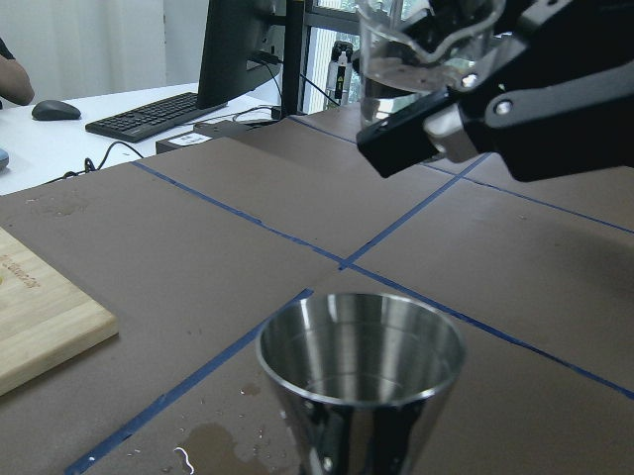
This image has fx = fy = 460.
Q: Depth reading at the spot at 388,346? Reply in plain English.
A: The spot at 388,346 lies at roughly 139 mm from the camera.
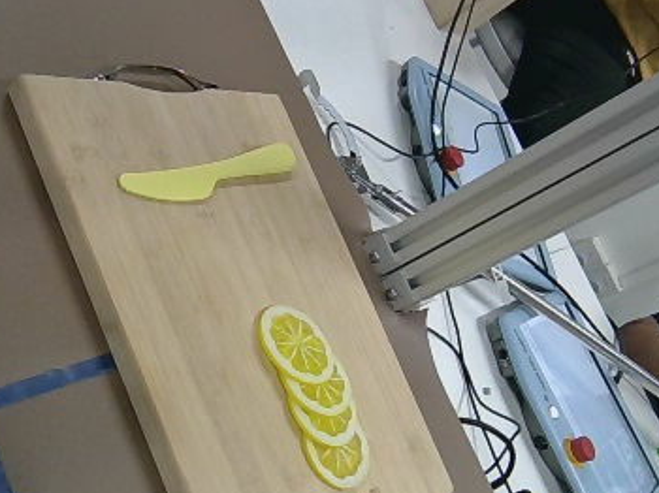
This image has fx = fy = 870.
Q: Depth reading at the spot at 439,221? Reply in plain English.
A: The spot at 439,221 lies at roughly 661 mm from the camera.
